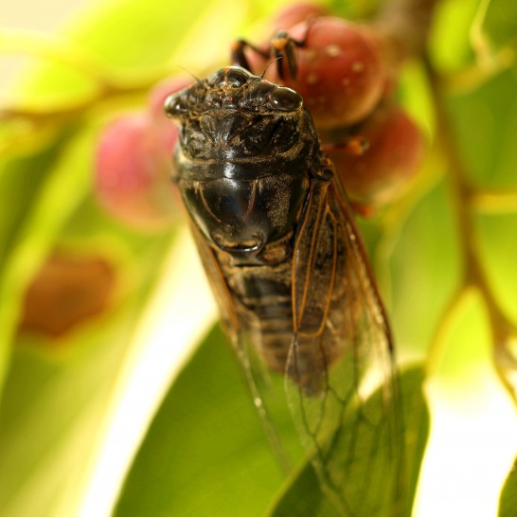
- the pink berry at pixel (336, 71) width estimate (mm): 10
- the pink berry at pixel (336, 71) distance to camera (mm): 120
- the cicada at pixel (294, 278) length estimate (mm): 45
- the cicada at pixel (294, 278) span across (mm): 15
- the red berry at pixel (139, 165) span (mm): 15
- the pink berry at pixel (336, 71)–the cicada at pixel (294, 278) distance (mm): 20
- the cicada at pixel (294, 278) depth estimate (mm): 124
